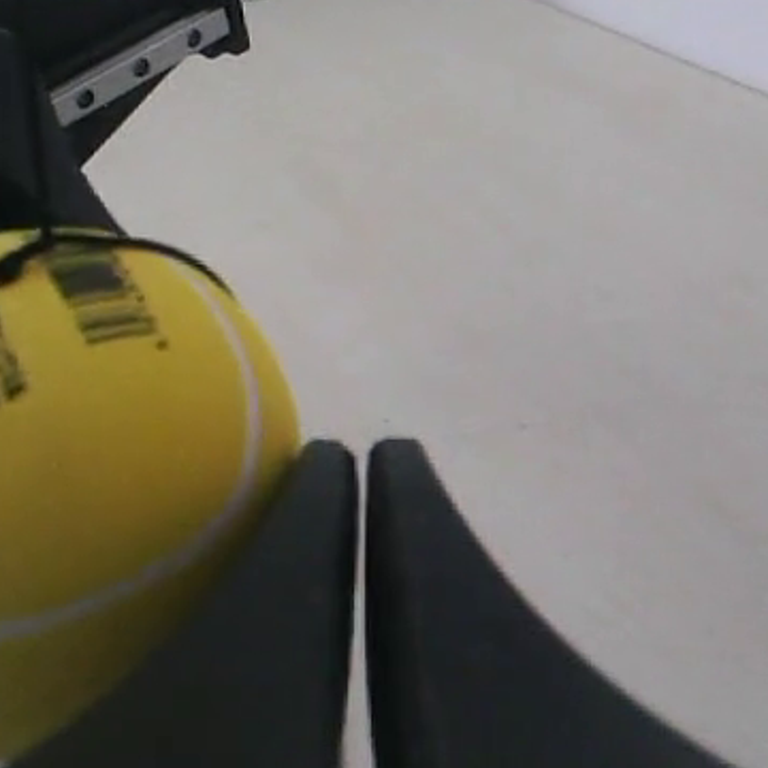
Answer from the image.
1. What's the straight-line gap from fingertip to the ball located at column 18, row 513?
approximately 4.1 cm
